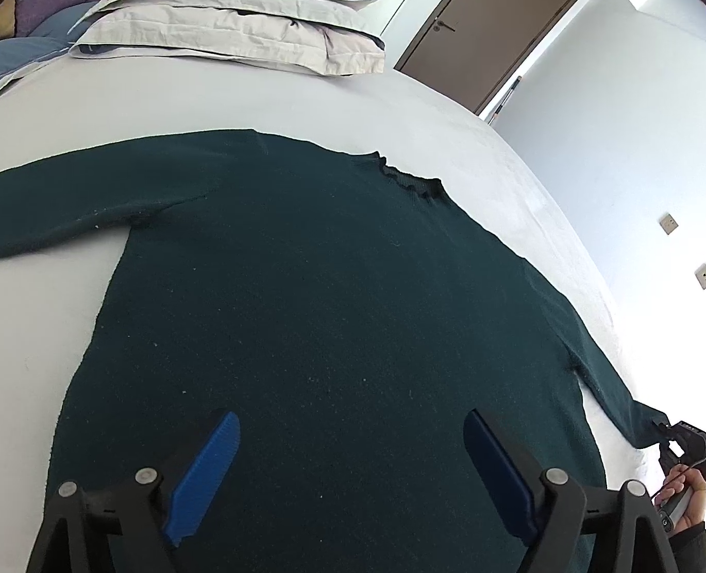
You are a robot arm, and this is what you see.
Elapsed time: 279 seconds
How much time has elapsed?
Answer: 279 seconds
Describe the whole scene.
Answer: A dark green long-sleeved top is spread out on a white surface, with folded pale fabric at the top of the view. Two blue-padded gripper fingers reach in from the bottom, and a hand with a black device is at the right by the end of a sleeve. A brown door and a white wall are in the background.
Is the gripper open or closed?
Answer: The gripper is open, with its two blue-padded fingers spread apart.
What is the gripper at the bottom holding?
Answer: It isn't holding anything between its fingers.
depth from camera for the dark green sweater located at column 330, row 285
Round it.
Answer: It's 0.22 m away.
